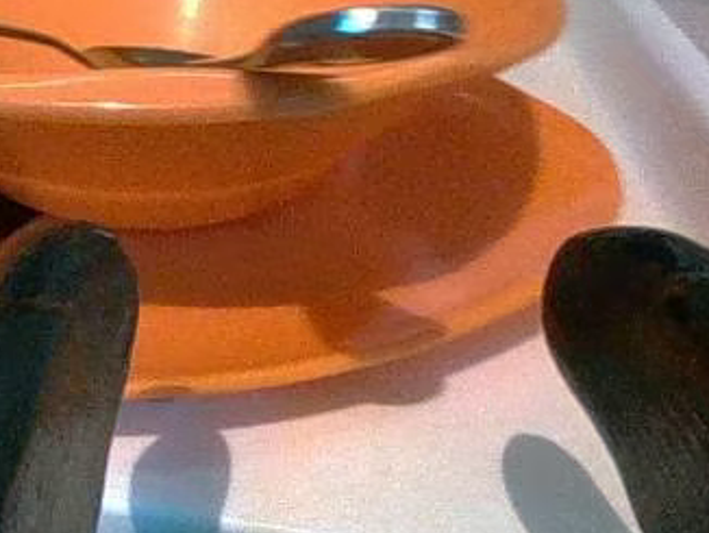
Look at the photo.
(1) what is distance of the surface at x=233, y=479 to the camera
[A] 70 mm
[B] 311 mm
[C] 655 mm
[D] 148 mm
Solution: D
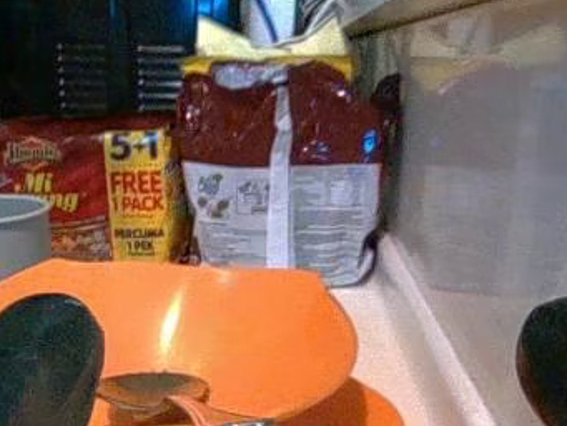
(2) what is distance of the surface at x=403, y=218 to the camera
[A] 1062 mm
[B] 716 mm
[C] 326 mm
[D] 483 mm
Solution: D
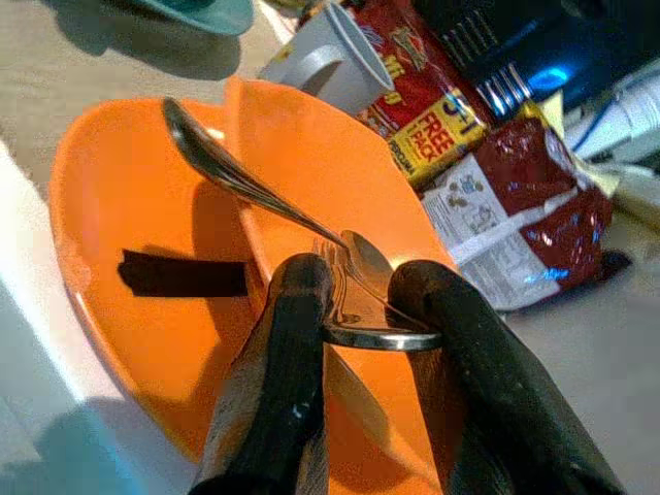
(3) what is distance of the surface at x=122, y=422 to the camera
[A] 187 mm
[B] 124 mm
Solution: B
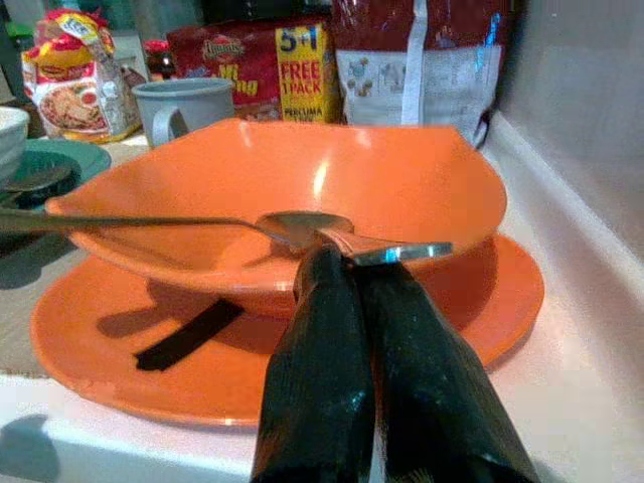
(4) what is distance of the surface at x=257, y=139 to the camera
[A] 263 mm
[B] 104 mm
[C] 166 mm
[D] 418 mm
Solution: A
